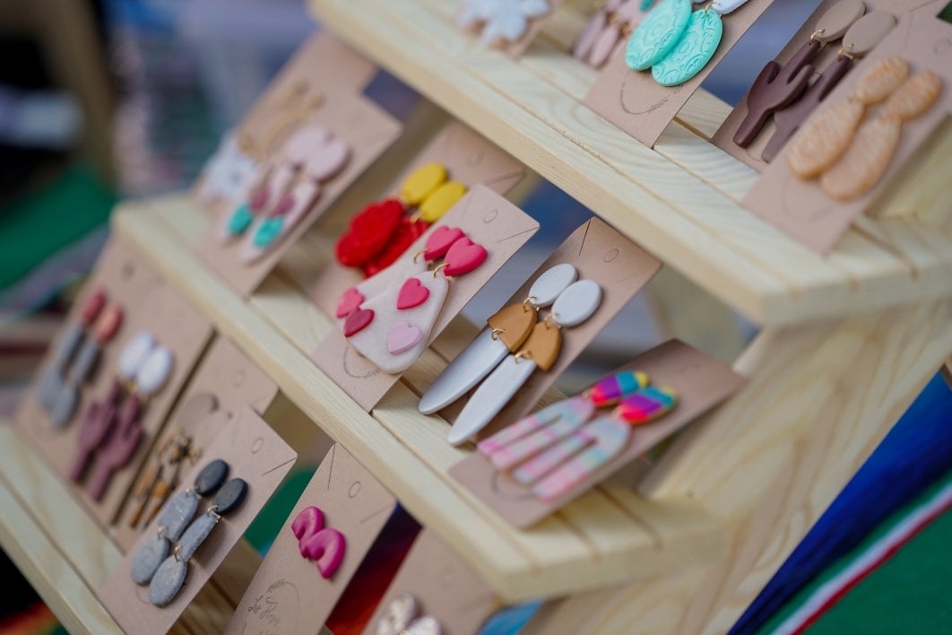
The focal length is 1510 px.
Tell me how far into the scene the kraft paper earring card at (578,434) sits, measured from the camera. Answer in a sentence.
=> Relative to the camera, the kraft paper earring card at (578,434) sits at a depth of 471 millimetres.
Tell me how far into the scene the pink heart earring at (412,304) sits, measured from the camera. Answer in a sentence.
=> Relative to the camera, the pink heart earring at (412,304) sits at a depth of 513 millimetres.
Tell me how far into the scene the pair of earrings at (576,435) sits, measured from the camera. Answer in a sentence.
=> Relative to the camera, the pair of earrings at (576,435) sits at a depth of 471 millimetres.
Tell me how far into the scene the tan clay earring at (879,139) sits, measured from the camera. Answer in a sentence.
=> Relative to the camera, the tan clay earring at (879,139) sits at a depth of 454 millimetres.
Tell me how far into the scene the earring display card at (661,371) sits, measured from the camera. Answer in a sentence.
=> Relative to the camera, the earring display card at (661,371) sits at a depth of 487 millimetres.
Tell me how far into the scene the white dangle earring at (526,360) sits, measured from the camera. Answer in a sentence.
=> Relative to the camera, the white dangle earring at (526,360) sits at a depth of 497 millimetres.
